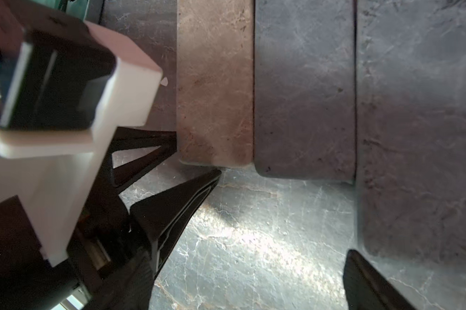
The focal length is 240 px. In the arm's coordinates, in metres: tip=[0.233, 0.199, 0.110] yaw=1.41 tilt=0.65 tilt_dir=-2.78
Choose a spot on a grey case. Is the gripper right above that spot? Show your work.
Grey case: at (304, 69)
Going straight down, the gripper lands at: (292, 211)
Gap right in the image ≈ 0.015 m
Gap up in the image ≈ 0.095 m
Image right, in the arm's axes = (cos(yaw), sin(yaw)) = (cos(1.41), sin(1.41)) = (0.160, 0.987)
Image up, in the arm's axes = (-sin(yaw), cos(yaw)) = (-0.987, 0.160)
Move = gap right × image right + gap up × image up = 0.015 × (0.160, 0.987) + 0.095 × (-0.987, 0.160) = (-0.091, 0.030) m
Target = tip + move = (0.233, 0.199) + (-0.091, 0.030) = (0.142, 0.229) m
Length of the move = √((-0.091)² + 0.030²) = 0.096 m
Lined up (within 0.02 m)? 0.096 ≥ 0.02, so no
